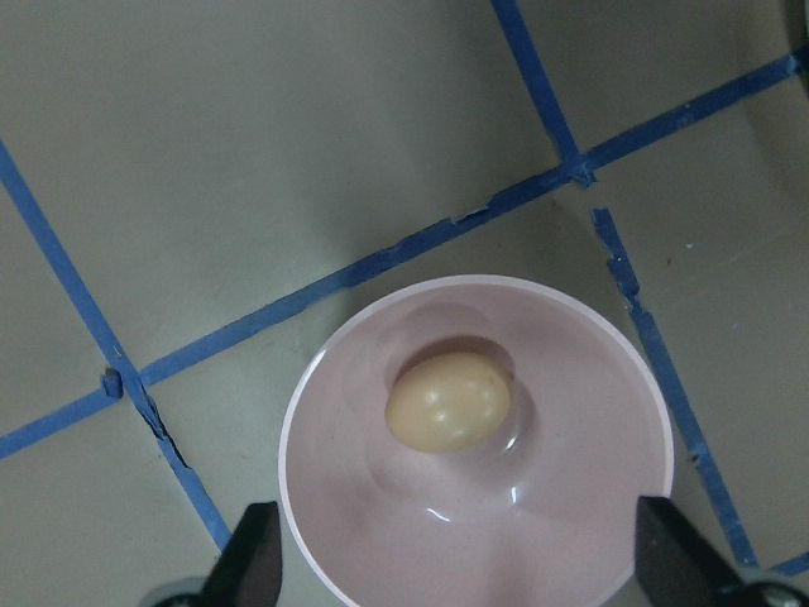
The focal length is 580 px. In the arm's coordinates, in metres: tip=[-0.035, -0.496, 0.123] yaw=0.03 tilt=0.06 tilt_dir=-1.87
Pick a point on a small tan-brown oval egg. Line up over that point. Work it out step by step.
Small tan-brown oval egg: at (450, 401)
Going straight down, the gripper lands at: (441, 409)
Error right in the image ~ 0.004 m
Error up in the image ~ 0.003 m
Image right, in the arm's axes = (cos(yaw), sin(yaw)) = (cos(0.03), sin(0.03)) = (1.000, 0.030)
Image up, in the arm's axes = (-sin(yaw), cos(yaw)) = (-0.030, 1.000)
Move = error right * image right + error up * image up = 0.004 * (1.000, 0.030) + 0.003 * (-0.030, 1.000) = (0.004, 0.003) m
Target = tip + move = (-0.035, -0.496) + (0.004, 0.003) = (-0.031, -0.493) m
Distance to move = sqrt(0.004**2 + 0.003**2) = 0.005 m
Lined up to begin with (within 0.02 m)? 0.005 < 0.02, so yes
